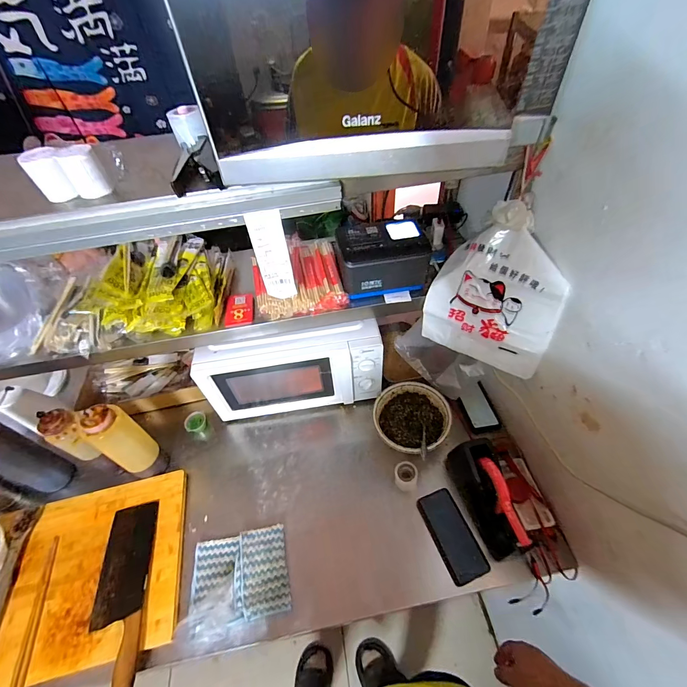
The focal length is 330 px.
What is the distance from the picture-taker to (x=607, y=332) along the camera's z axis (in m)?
0.498

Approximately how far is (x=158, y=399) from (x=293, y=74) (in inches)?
36.92

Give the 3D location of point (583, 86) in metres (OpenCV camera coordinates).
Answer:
(0.336, -0.358, 0.463)

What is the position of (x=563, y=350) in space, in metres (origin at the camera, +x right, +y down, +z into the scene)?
(0.402, 0.012, 0.605)

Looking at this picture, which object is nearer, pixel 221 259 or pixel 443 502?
pixel 443 502

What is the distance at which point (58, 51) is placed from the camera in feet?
4.421

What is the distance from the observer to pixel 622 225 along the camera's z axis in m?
0.447

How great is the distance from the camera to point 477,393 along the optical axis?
90.2cm

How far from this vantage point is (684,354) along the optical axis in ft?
1.267

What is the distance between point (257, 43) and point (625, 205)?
88.8 cm

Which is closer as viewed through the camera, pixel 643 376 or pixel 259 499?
pixel 643 376

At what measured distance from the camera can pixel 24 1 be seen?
1234 millimetres

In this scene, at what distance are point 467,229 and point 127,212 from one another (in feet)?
2.448

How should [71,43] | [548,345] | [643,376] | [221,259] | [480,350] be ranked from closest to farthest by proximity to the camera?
[643,376]
[548,345]
[480,350]
[221,259]
[71,43]

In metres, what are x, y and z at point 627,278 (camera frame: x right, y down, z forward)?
(0.385, -0.088, 0.449)

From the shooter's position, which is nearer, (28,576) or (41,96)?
(28,576)

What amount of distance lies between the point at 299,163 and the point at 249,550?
0.723 meters

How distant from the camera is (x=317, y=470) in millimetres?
791

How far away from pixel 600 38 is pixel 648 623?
2.816ft

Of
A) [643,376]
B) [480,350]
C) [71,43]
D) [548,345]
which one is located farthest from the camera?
[71,43]

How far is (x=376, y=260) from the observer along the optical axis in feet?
2.227

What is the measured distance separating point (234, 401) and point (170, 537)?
12.35 inches

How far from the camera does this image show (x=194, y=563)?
0.687m
